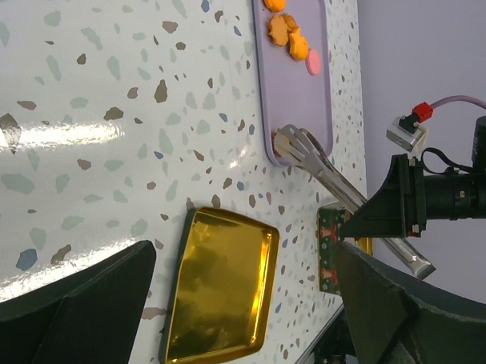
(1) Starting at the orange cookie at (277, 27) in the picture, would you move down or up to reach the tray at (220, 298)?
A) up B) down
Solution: B)
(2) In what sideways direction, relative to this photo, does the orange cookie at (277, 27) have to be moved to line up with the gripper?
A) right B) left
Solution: B)
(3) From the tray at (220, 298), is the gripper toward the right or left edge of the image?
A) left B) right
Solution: B)
